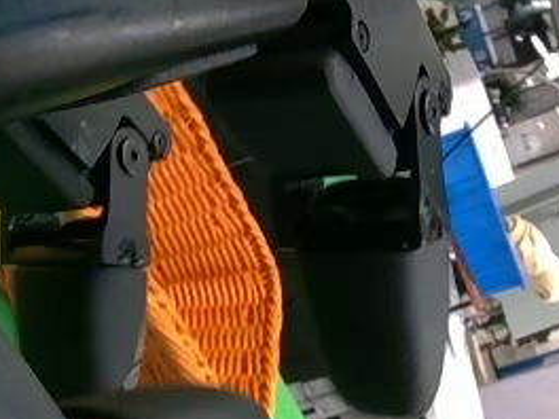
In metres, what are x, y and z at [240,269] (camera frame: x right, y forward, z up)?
(-0.027, 0.581, -0.042)

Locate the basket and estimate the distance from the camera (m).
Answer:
(219, 269), 0.579 m

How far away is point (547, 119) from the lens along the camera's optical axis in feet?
16.64

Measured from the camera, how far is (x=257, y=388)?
1.642 ft

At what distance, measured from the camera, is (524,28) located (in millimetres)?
5055

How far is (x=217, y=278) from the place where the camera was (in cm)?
57.9

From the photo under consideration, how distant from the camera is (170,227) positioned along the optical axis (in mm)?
563

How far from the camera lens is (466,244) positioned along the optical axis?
1199 millimetres

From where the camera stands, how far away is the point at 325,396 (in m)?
1.21

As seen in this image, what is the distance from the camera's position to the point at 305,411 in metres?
1.24
